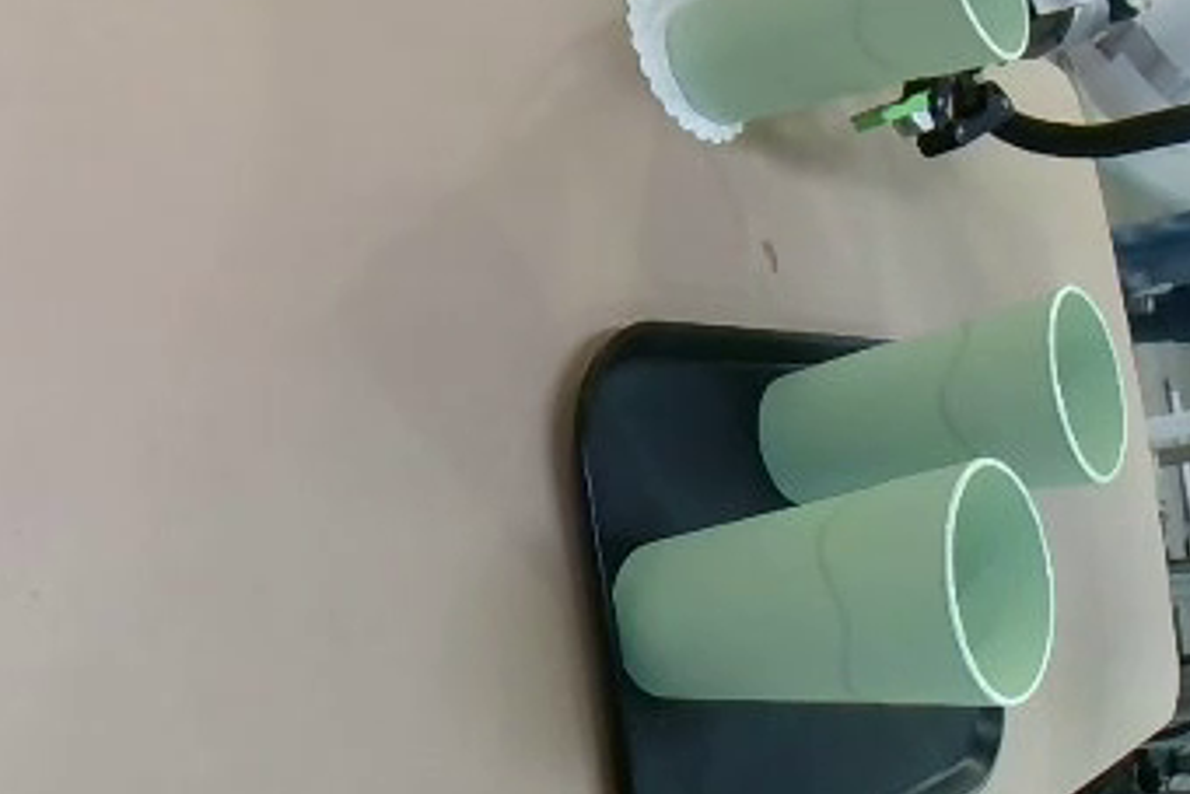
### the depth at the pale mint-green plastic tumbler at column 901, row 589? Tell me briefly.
Somewhere near 0.409 m.

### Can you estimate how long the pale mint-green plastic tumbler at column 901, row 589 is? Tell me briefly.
About 0.169 m, I think.

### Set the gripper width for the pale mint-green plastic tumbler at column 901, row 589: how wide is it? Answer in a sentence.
I'd put it at 0.072 m.

